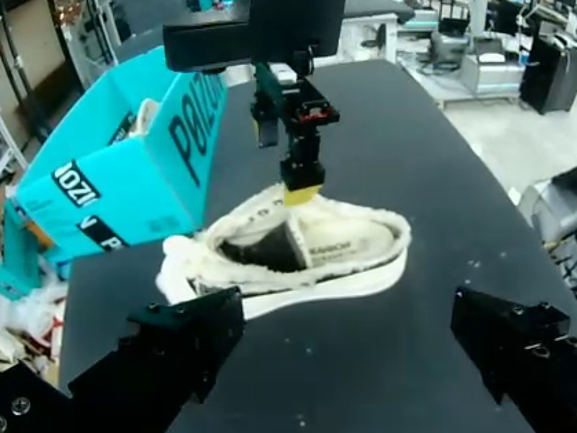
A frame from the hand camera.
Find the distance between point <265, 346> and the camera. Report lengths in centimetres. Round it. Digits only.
27
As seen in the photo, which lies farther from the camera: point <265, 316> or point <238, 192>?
point <238, 192>
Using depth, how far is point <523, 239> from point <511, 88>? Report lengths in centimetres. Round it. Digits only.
197
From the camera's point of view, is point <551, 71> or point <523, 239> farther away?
point <551, 71>
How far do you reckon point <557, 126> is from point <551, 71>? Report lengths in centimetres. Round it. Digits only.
42
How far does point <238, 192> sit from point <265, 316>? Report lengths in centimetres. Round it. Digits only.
19
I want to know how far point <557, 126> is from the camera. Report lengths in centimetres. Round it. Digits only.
132
